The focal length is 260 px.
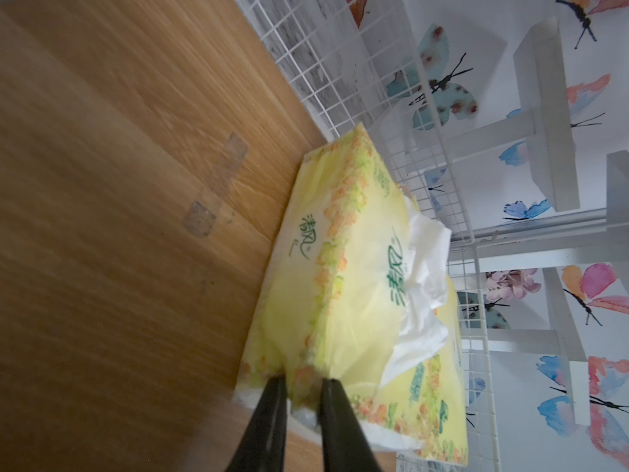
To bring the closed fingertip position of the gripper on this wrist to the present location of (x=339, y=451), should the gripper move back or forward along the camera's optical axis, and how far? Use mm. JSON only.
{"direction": "back", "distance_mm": 33}

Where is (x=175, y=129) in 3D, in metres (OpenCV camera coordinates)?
(-0.050, -0.036, 0.093)

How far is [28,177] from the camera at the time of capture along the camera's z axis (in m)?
0.060

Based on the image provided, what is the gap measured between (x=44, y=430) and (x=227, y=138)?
0.101 m

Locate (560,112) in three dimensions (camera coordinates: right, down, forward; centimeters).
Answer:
(20.8, -9.8, 23.7)

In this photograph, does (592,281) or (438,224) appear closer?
(438,224)

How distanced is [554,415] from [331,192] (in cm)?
60.4

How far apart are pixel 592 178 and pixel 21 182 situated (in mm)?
711

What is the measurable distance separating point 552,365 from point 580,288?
0.147 metres

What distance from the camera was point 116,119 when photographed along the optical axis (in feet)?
0.255

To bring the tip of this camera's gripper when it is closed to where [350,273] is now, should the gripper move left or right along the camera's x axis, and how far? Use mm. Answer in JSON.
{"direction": "right", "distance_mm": 18}

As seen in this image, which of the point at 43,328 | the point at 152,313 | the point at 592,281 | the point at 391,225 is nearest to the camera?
the point at 43,328

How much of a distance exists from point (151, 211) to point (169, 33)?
2.53 inches

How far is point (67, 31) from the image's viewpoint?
7.1 cm

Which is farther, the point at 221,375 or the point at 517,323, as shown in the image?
the point at 517,323

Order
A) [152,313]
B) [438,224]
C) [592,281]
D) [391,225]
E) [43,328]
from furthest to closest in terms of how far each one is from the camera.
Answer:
[592,281]
[438,224]
[391,225]
[152,313]
[43,328]

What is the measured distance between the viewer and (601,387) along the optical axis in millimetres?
450

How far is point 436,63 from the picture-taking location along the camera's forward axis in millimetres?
378

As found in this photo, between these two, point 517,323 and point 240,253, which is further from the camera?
point 517,323

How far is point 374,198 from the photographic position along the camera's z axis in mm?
128

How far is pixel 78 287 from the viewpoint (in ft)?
0.214

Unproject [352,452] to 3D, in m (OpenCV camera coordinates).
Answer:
(0.009, 0.047, 0.061)

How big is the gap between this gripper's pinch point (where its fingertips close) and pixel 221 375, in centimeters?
3.0

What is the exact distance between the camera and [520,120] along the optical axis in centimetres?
28.7

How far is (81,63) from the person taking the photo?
2.85 inches

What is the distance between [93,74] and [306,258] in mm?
88

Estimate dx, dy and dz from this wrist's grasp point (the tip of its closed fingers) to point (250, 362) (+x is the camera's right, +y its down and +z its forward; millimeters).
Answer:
(-20, -7, 4)
